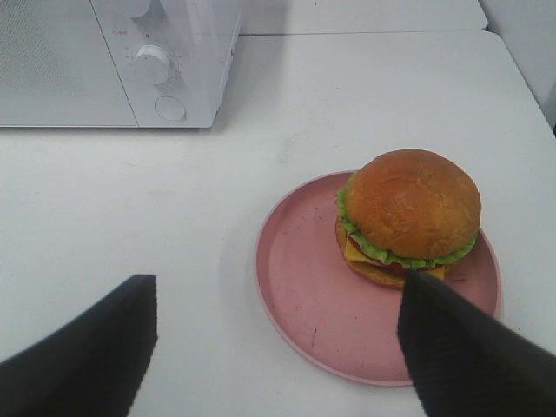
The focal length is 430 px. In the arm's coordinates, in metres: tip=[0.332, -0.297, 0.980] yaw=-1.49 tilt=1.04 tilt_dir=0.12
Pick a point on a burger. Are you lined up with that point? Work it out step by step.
Burger: at (410, 206)
Where the gripper would land if lowered straight down: below the image
Error right in the image ≈ 0.096 m
Error up in the image ≈ 0.144 m
Image right, in the arm's axes = (cos(yaw), sin(yaw)) = (cos(-1.49), sin(-1.49)) = (0.081, -0.997)
Image up, in the arm's axes = (-sin(yaw), cos(yaw)) = (0.997, 0.081)
Move = error right * image right + error up * image up = 0.096 * (0.081, -0.997) + 0.144 * (0.997, 0.081) = (0.151, -0.084) m
New position = tip + move = (0.332, -0.297) + (0.151, -0.084) = (0.483, -0.381) m
Distance to move = sqrt(0.151^2 + (-0.084)^2) = 0.173 m
Lined up (within 0.02 m)? 0.173 >= 0.02, so no
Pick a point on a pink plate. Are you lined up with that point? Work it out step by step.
Pink plate: at (333, 314)
Where the gripper would land if lowered straight down: below the image
Error right in the image ≈ 0.038 m
Error up in the image ≈ 0.097 m
Image right, in the arm's axes = (cos(yaw), sin(yaw)) = (cos(-1.49), sin(-1.49)) = (0.081, -0.997)
Image up, in the arm's axes = (-sin(yaw), cos(yaw)) = (0.997, 0.081)
Move = error right * image right + error up * image up = 0.038 * (0.081, -0.997) + 0.097 * (0.997, 0.081) = (0.100, -0.030) m
New position = tip + move = (0.332, -0.297) + (0.100, -0.030) = (0.432, -0.327) m
Distance to move = sqrt(0.100^2 + (-0.030)^2) = 0.104 m
Lined up (within 0.02 m)? 0.104 >= 0.02, so no
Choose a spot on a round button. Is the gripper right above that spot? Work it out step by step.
Round button: at (168, 108)
Where the gripper would land if lowered straight down: below the image
Error right in the image ≈ -0.134 m
Error up in the image ≈ 0.346 m
Image right, in the arm's axes = (cos(yaw), sin(yaw)) = (cos(-1.49), sin(-1.49)) = (0.081, -0.997)
Image up, in the arm's axes = (-sin(yaw), cos(yaw)) = (0.997, 0.081)
Move = error right * image right + error up * image up = -0.134 * (0.081, -0.997) + 0.346 * (0.997, 0.081) = (0.334, 0.162) m
New position = tip + move = (0.332, -0.297) + (0.334, 0.162) = (0.666, -0.135) m
Distance to move = sqrt(0.334^2 + 0.162^2) = 0.371 m
Lined up (within 0.02 m)? 0.371 >= 0.02, so no
